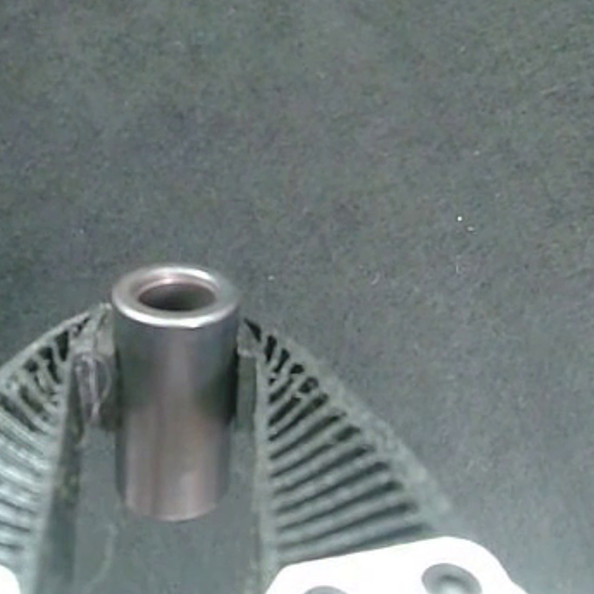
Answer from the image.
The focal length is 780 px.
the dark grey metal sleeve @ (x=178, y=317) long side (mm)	42
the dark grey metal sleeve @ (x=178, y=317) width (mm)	19
